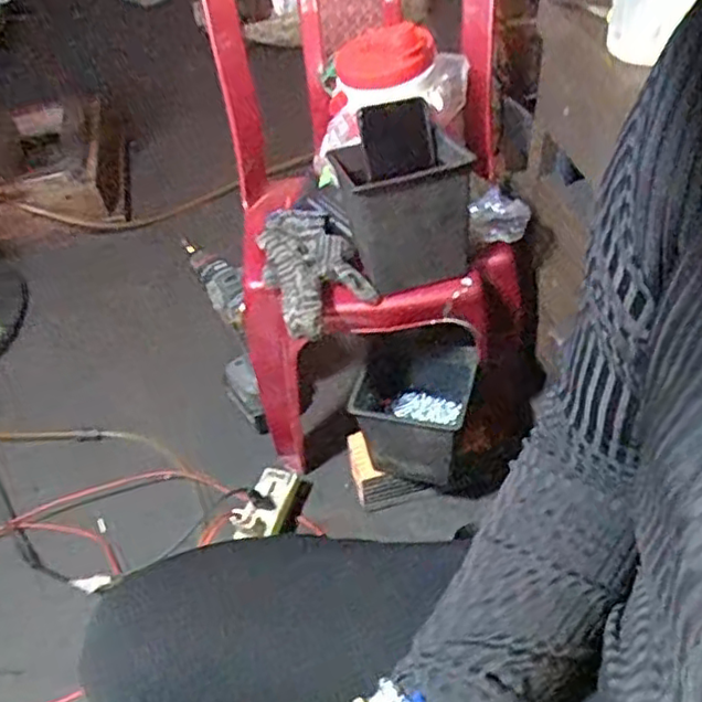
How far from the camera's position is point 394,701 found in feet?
1.16

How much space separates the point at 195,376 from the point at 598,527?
109.5 centimetres

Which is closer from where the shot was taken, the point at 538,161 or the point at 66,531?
the point at 538,161

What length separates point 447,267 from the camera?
0.77 metres

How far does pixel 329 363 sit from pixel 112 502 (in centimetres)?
36.2

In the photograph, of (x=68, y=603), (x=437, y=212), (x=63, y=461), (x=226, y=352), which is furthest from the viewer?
(x=226, y=352)

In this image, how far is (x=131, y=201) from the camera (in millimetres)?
1477

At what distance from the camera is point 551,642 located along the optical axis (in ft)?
1.21

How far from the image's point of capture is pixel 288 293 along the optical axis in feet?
2.44

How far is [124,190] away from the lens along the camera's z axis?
1.45 meters

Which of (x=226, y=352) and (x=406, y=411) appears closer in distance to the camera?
(x=406, y=411)

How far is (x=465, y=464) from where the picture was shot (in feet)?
3.02

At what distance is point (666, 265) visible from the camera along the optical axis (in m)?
0.27

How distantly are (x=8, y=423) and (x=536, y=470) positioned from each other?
1.06 m

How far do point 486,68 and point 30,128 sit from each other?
48.80 inches

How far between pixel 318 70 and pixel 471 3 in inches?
8.48

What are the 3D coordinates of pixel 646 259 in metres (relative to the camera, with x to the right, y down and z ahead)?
(0.113, -0.035, 0.275)

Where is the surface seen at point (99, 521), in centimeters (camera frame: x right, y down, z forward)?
(-33.5, 22.7, 95.8)

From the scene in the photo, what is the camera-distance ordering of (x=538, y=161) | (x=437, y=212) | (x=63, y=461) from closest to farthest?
(x=437, y=212) → (x=538, y=161) → (x=63, y=461)

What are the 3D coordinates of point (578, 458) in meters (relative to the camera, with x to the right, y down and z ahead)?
(0.130, 0.061, 0.410)

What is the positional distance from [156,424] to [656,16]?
1101mm

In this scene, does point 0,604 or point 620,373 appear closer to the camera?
point 620,373

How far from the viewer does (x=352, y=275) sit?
74.8 cm
